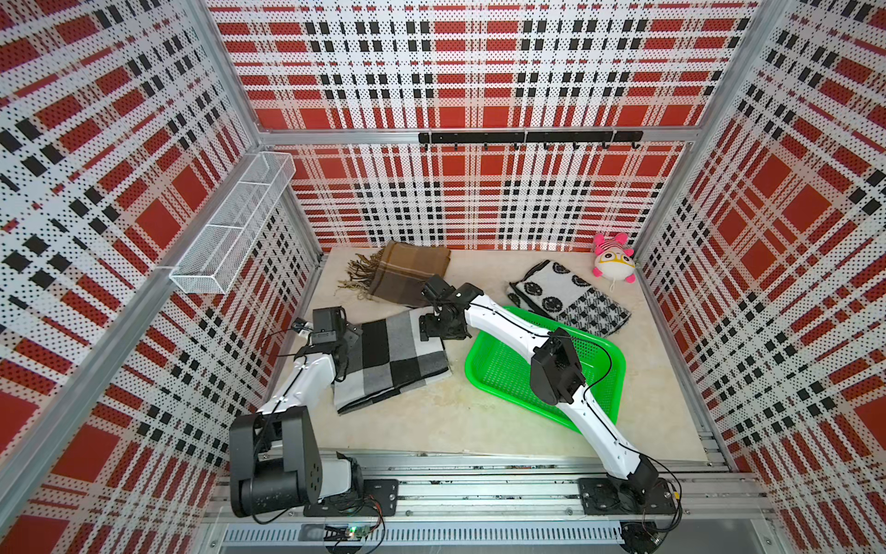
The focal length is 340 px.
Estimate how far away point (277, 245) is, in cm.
104.1
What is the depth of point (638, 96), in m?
0.86
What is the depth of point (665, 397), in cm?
89.9
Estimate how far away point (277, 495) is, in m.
0.42
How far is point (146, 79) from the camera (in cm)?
61.1
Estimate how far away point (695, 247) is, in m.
0.97
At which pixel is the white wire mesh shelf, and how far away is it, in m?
(219, 253), 0.721 m
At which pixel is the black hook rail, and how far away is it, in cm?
(486, 139), 89.9 cm
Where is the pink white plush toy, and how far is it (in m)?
(614, 261), 1.110 m
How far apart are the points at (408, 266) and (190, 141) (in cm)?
64.4
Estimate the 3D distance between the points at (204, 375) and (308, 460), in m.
0.47
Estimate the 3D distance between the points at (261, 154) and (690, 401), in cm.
132.0
